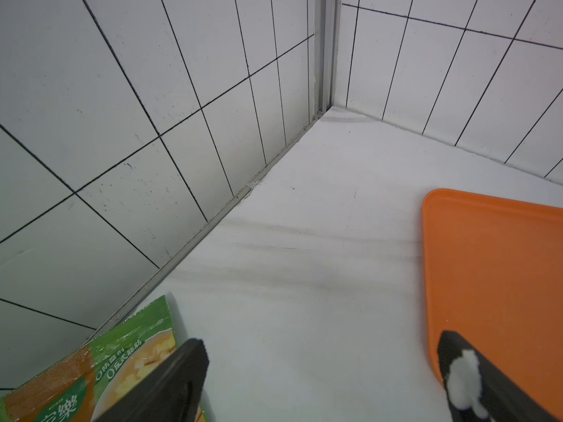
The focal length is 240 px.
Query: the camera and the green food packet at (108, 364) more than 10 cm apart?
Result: Yep
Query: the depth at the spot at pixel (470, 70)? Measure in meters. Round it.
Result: Maybe 0.33 m.
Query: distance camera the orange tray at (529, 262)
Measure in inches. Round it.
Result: Maybe 9 in.
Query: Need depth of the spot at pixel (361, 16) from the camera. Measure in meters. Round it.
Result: Somewhere near 0.38 m.
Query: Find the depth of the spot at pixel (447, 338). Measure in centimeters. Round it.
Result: Maybe 8 cm.
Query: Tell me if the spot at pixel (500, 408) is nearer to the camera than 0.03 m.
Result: Nope
